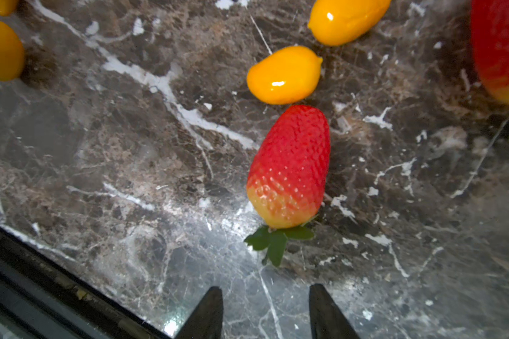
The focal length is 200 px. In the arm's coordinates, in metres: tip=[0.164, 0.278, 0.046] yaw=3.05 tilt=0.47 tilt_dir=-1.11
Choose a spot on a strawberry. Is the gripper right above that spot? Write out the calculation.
Strawberry: at (286, 182)
Where the gripper would land: (279, 259)
Offset right in the image ≈ 0.009 m
Offset up in the image ≈ 0.049 m
Image right, in the arm's axes = (cos(yaw), sin(yaw)) = (cos(3.05), sin(3.05)) = (-0.996, 0.091)
Image up, in the arm's axes = (-sin(yaw), cos(yaw)) = (-0.091, -0.996)
Move = offset right × image right + offset up × image up = 0.009 × (-0.996, 0.091) + 0.049 × (-0.091, -0.996) = (-0.013, -0.048) m
Goal = tip + move = (0.164, 0.278) + (-0.013, -0.048) = (0.151, 0.230) m
Length of the move = √((-0.013)² + (-0.048)²) = 0.050 m
Lined up (within 0.02 m)? 0.050 ≥ 0.02, so no
